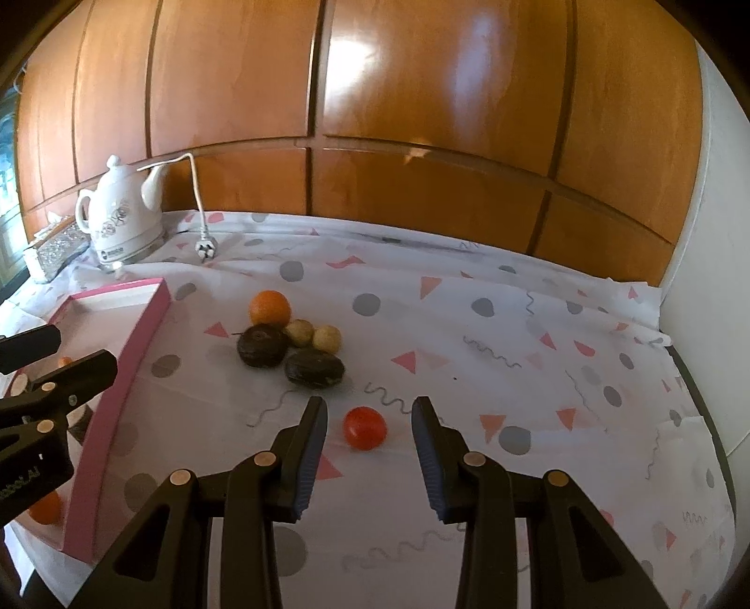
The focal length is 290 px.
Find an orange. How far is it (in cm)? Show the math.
Location: (270, 308)
Endpoints: (268, 324), (272, 290)
Apparent size = √((272 - 268)² + (324 - 290)²) = 34 px
Actual size ≈ 3.1 cm
Depth = focal length · actual size / apparent size = 290 · 3.1 / 34 = 26.4 cm
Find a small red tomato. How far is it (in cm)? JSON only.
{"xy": [366, 427], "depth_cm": 17.7}
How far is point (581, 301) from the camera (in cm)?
36.7
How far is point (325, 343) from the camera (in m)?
0.242
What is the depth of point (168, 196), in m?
0.444
